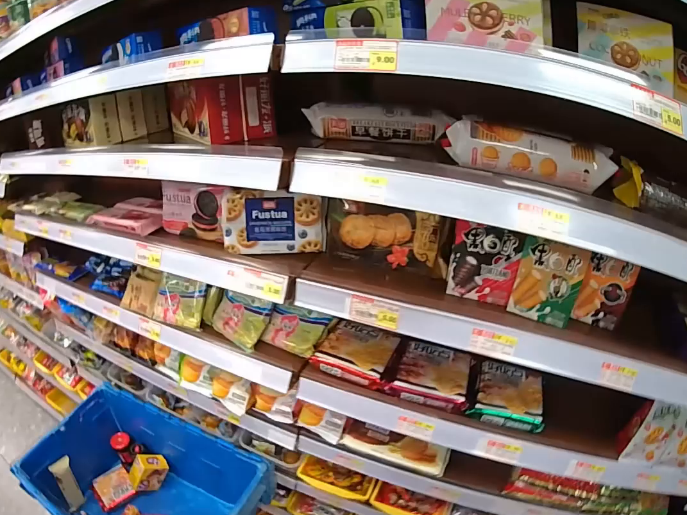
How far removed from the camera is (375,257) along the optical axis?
1.991ft

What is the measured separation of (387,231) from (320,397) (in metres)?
0.31

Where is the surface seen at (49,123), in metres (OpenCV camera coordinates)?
(-0.653, -0.333, 0.689)

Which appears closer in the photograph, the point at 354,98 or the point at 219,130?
the point at 219,130

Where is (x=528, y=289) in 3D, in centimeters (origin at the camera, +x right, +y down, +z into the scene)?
(25.4, 3.8, 49.2)

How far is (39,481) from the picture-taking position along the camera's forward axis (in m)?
0.68

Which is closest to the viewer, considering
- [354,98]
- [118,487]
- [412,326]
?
[412,326]

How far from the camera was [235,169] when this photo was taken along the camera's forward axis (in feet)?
1.94

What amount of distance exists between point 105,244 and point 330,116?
508mm

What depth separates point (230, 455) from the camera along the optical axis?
83.1cm

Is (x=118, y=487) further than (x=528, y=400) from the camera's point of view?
Yes

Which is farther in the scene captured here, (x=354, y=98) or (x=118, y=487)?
(x=118, y=487)

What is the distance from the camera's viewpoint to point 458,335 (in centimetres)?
50.3

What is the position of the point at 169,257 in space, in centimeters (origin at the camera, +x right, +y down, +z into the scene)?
(-30.1, -0.2, 63.8)

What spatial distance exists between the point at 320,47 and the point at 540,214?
0.30 meters

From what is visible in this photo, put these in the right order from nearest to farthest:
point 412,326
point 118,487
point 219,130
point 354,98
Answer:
point 412,326
point 219,130
point 354,98
point 118,487

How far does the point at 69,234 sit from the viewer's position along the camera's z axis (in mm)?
725

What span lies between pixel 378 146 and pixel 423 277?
208mm

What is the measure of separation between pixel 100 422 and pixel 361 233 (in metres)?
0.94

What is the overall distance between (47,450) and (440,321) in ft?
3.36

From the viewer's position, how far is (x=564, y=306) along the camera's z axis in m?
0.47

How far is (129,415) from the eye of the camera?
0.95m

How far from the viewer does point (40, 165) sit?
684 millimetres
